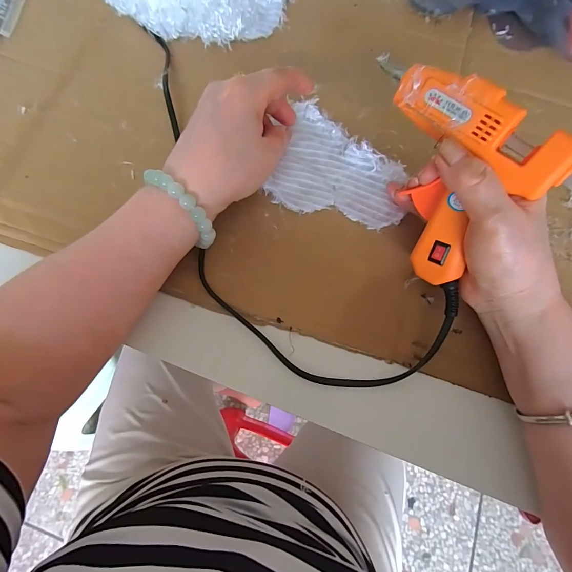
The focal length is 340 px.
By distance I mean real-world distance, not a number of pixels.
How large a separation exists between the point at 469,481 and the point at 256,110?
29.7cm

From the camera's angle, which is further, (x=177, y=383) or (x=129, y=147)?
(x=177, y=383)

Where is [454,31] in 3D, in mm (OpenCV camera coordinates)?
(176, -266, 351)

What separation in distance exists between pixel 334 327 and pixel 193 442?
11.72 inches

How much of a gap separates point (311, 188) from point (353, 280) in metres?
0.085

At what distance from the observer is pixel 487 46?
34.8 centimetres

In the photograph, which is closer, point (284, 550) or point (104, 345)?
point (284, 550)

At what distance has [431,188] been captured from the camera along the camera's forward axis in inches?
9.05

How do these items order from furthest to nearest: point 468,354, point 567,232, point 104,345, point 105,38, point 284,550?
point 105,38 > point 567,232 > point 468,354 > point 104,345 > point 284,550

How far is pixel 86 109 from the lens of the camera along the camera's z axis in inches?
11.86

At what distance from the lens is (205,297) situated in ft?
0.851

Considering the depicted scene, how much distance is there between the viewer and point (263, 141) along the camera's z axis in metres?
0.234

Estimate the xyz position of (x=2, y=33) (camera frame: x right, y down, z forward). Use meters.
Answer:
(-0.273, -0.243, 0.324)

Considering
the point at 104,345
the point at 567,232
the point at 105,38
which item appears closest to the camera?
the point at 104,345

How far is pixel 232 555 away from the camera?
171 millimetres

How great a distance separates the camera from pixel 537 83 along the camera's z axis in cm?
33.6

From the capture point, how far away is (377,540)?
1.241ft

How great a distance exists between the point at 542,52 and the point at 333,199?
0.923ft

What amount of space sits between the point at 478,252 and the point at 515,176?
0.152ft

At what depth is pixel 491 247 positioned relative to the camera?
197 millimetres

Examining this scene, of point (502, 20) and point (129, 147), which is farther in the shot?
point (502, 20)

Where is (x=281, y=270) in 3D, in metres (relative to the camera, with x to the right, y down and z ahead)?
(-0.004, -0.012, 0.265)

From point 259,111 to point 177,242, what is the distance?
0.102m
